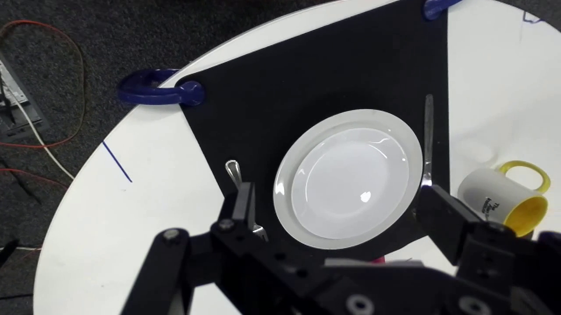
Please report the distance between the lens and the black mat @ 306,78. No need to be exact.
393 mm
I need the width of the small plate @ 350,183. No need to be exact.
237 mm
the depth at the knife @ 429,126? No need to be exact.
467 mm
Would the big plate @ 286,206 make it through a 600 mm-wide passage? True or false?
true
